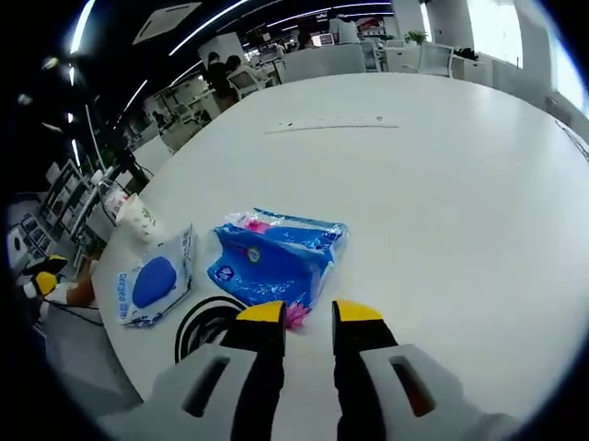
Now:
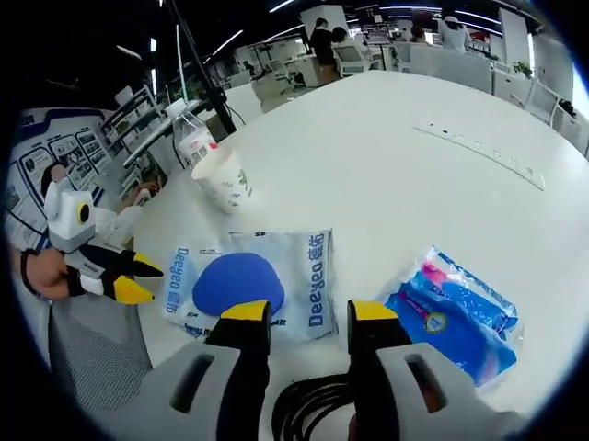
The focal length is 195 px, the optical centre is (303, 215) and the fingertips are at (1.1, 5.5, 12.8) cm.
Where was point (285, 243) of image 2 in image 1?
[172, 243]
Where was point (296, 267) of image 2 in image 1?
[178, 254]
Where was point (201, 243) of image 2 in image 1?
[132, 266]
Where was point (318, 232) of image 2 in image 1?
[187, 228]
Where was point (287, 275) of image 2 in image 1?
[175, 260]
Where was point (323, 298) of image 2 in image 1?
[189, 263]
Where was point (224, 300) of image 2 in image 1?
[149, 294]
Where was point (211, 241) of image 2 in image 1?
[137, 261]
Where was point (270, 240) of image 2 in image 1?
[165, 245]
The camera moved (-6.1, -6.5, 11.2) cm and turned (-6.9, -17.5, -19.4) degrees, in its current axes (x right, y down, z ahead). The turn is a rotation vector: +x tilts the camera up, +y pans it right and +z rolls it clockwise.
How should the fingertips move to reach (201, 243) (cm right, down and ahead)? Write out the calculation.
Match in image 1: (132, 266)
Lens distortion: too large to triangulate
Depth by eye: about 22.7 cm
Right of the camera: about -13.3 cm
Down from the camera: about 3.7 cm
From the fingertips = (right, down, depth) - fingertips = (-13.3, 3.7, 22.7) - (1.1, 5.5, 12.8) = (-14.4, -1.8, 9.9) cm
Between the fingers? no
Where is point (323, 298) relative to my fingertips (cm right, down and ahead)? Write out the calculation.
Match in image 1: (189, 263)
Lens distortion: large, but it has little effect on this depth
Without the rotation = (189, 263) rotated by (6.9, 17.5, 19.4) degrees = (254, 209)
Shift in y = 209 - 298 = -89 px
Pixels from centre = 209 - 215 = -6 px
Depth = (focal length * move down - pixels from centre * move ahead) / shift = (195 * (-6.5) - (-6) * 11.2) / (-89) = (-1267.5 - (-67.2)) / (-89) = -1200.3 / (-89) = 13.5 cm
Right of the camera: about 1.5 cm
Down from the camera: about 6.1 cm
From the fingertips = (right, down, depth) - fingertips = (1.5, 6.1, 13.5) - (1.1, 5.5, 12.8) = (0.4, 0.6, 0.7) cm
Between the fingers? maybe
